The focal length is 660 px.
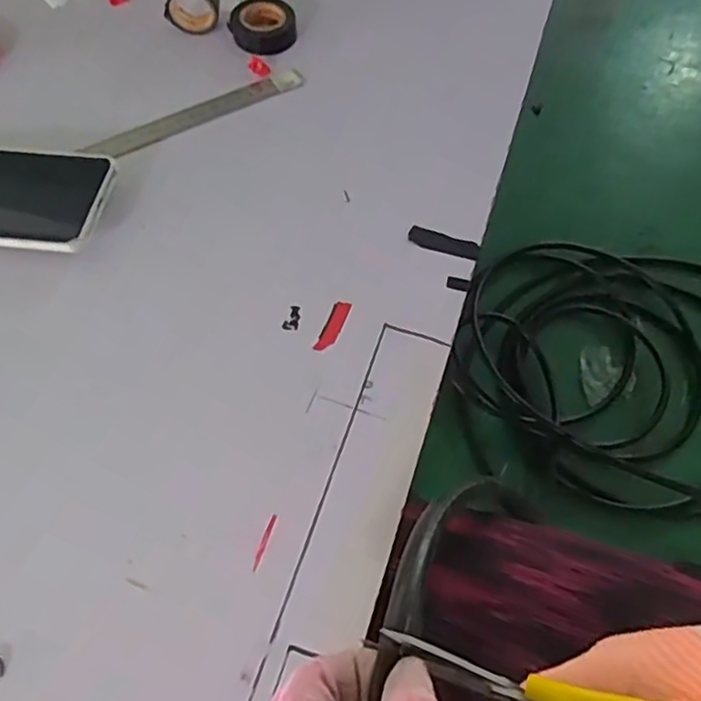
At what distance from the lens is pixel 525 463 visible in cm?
110.1

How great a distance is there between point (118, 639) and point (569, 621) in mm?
329

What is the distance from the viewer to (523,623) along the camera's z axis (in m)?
0.410

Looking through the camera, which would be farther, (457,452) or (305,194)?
(457,452)

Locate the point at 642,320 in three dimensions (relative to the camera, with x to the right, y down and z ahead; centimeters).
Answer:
(56.5, -5.9, 124.9)

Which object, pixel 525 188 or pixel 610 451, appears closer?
pixel 610 451

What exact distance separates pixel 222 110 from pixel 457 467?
0.779m

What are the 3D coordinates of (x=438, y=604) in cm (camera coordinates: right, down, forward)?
(5.5, 15.6, 41.5)

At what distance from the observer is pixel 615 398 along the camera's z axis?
1.144m

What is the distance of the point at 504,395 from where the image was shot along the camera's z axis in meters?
1.102

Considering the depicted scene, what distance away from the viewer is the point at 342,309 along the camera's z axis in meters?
0.429

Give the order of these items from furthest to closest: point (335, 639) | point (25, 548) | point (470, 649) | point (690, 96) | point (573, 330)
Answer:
point (690, 96)
point (573, 330)
point (25, 548)
point (470, 649)
point (335, 639)

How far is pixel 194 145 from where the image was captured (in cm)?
49.2

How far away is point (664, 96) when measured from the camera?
5.174 ft

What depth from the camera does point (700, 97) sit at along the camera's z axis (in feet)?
5.234

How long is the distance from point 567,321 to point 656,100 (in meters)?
0.757

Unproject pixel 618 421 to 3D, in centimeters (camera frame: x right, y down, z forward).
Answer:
(45.1, 11.9, 109.5)

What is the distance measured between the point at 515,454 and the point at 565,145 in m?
0.924

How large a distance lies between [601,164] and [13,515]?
5.154 feet

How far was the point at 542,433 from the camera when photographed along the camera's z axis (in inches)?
42.65

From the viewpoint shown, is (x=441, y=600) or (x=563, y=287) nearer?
(x=441, y=600)

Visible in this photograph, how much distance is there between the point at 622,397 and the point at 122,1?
0.971 metres

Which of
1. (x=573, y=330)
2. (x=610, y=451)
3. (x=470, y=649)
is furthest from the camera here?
(x=573, y=330)
